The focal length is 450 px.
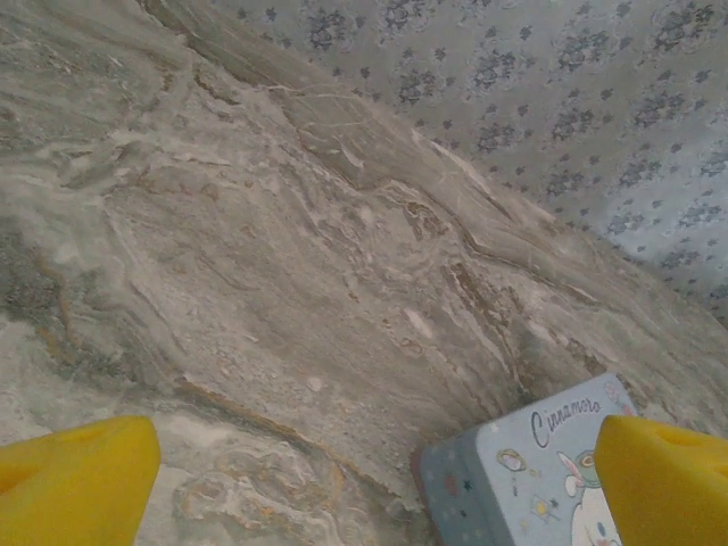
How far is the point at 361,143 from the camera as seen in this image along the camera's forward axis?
46.6cm

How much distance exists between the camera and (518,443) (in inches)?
10.89

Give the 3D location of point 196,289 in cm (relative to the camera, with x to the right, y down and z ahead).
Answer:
(-11.8, 1.1, 30.3)

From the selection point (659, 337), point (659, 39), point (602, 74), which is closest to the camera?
point (659, 39)

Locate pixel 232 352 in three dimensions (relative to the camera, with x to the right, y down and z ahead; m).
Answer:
(-0.090, 0.052, 0.295)

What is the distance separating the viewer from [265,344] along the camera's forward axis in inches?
12.15

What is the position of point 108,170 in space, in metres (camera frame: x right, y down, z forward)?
(-0.185, -0.073, 0.313)

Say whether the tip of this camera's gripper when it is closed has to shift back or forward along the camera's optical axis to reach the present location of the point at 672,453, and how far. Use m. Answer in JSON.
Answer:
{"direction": "back", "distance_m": 0.022}

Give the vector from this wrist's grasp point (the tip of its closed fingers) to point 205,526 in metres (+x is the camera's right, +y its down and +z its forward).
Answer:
(-0.091, 0.102, 0.147)

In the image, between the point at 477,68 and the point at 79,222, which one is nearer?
the point at 79,222

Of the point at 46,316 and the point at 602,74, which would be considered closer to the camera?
the point at 46,316

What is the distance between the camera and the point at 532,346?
444mm

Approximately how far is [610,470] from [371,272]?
305 millimetres

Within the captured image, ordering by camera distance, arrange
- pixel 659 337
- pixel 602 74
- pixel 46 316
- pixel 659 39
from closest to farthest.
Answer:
pixel 46 316
pixel 659 39
pixel 602 74
pixel 659 337

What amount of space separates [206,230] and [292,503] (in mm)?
195

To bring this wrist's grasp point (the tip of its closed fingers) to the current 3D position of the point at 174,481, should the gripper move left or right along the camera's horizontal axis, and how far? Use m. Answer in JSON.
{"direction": "left", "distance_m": 0.109}

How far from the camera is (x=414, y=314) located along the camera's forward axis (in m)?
0.388

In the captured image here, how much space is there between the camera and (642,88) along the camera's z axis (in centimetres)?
47.2

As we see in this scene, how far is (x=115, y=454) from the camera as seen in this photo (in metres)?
0.080

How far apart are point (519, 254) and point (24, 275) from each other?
0.451 m

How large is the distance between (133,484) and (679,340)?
0.697 metres

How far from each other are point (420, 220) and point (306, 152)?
0.130 m

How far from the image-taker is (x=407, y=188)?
0.468 m

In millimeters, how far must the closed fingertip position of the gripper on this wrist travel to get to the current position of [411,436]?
253

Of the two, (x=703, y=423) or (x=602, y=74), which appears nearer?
(x=602, y=74)

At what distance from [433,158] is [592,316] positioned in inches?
10.33

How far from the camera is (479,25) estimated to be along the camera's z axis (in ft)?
1.480
